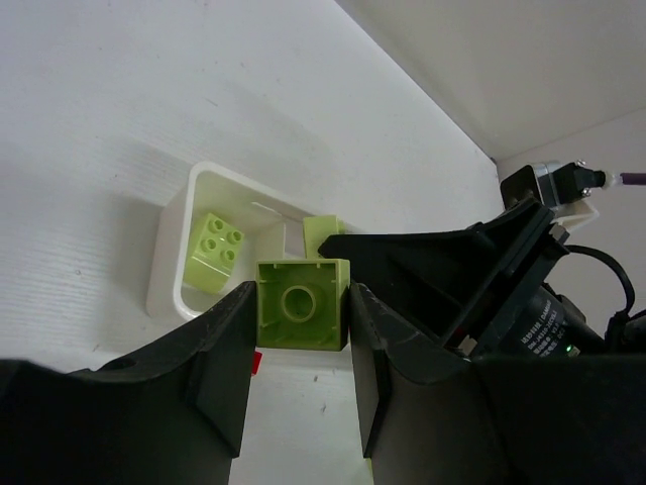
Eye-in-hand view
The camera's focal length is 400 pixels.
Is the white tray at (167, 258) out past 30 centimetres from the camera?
no
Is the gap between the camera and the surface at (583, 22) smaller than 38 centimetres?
no
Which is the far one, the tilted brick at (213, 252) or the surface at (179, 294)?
the tilted brick at (213, 252)
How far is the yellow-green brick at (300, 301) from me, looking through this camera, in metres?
0.145 metres
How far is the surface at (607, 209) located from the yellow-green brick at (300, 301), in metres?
0.828 metres
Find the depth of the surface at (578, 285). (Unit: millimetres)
752 millimetres
